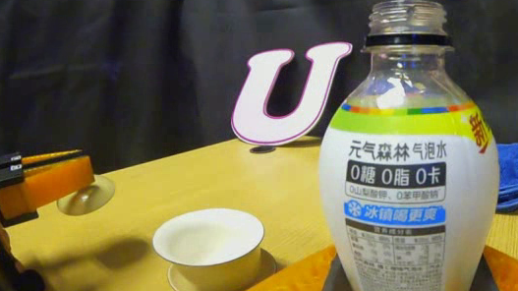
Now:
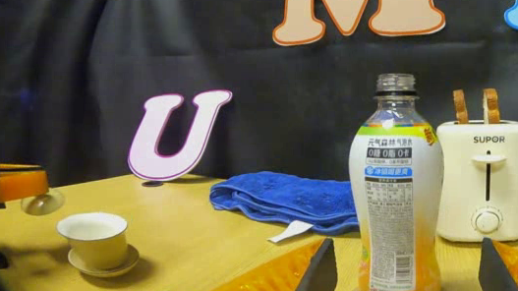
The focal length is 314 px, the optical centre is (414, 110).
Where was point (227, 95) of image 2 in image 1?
[347, 48]
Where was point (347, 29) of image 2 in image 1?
out of view
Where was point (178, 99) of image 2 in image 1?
[288, 55]
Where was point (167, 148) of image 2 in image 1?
[279, 108]
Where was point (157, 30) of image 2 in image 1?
out of view
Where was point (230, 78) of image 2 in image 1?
[351, 28]
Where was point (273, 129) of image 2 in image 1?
hidden
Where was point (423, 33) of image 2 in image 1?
out of view
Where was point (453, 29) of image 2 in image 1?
out of view
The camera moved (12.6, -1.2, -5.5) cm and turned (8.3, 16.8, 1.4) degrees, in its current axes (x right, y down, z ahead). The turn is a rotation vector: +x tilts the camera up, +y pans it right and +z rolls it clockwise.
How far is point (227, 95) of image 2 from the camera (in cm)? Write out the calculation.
Same point in image 1: (347, 48)
Lens distortion: too large to triangulate
Depth ≈ 69.9 cm
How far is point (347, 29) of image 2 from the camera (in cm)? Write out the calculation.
Same point in image 1: out of view, so can't triangulate
Depth ≈ 64.9 cm
